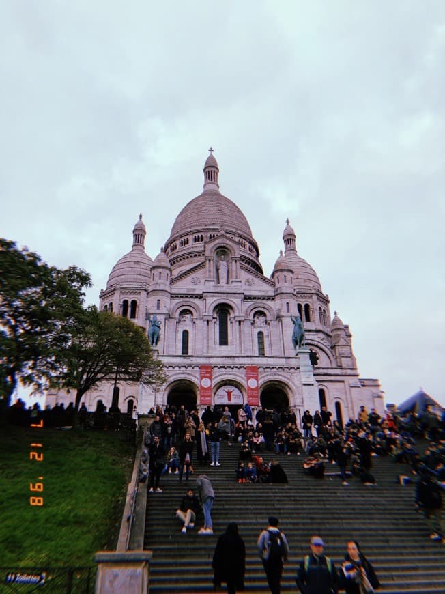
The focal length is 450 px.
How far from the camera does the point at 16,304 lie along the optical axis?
18.4 meters

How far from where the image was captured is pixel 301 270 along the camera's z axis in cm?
5297

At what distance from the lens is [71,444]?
18938 millimetres

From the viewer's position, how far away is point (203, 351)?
36.2 meters

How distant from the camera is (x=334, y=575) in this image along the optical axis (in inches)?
279

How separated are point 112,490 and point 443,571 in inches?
383

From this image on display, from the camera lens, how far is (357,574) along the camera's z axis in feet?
23.8

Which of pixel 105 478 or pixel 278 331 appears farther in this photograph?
pixel 278 331

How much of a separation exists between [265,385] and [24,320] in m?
19.6

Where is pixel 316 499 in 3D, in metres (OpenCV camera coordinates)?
(2.99, 6.44, 14.41)

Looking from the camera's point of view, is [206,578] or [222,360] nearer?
[206,578]

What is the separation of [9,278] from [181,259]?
33773mm

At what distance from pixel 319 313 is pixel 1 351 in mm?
38900

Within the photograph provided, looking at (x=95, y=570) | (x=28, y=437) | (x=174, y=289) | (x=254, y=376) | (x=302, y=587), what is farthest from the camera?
(x=174, y=289)

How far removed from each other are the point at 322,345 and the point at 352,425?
24.7m

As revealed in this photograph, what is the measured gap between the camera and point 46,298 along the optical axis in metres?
19.8

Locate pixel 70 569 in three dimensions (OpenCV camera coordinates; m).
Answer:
(-2.65, 4.76, 7.90)

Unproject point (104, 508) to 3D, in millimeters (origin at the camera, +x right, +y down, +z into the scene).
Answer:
(-3477, 6223, 13297)

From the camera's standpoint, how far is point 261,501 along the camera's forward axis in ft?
45.8

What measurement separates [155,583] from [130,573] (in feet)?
8.99

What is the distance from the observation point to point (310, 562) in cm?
702

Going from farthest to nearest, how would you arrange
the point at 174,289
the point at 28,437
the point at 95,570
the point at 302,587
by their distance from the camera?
the point at 174,289
the point at 28,437
the point at 95,570
the point at 302,587

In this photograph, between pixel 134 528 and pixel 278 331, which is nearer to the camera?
pixel 134 528
